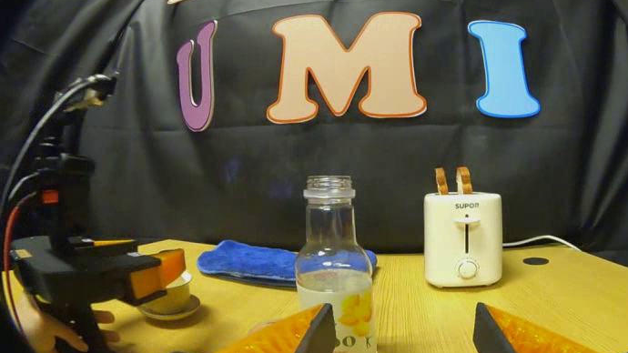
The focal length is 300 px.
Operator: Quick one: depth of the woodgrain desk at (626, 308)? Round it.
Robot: The woodgrain desk at (626, 308) sits about 16 cm away.
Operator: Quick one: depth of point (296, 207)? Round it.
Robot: Point (296, 207) sits about 71 cm away.
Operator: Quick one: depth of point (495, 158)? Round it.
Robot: Point (495, 158) sits about 55 cm away.
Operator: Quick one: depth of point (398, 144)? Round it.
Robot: Point (398, 144) sits about 61 cm away.
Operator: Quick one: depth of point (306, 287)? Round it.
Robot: Point (306, 287) sits about 21 cm away.
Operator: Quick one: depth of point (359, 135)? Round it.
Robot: Point (359, 135) sits about 64 cm away.
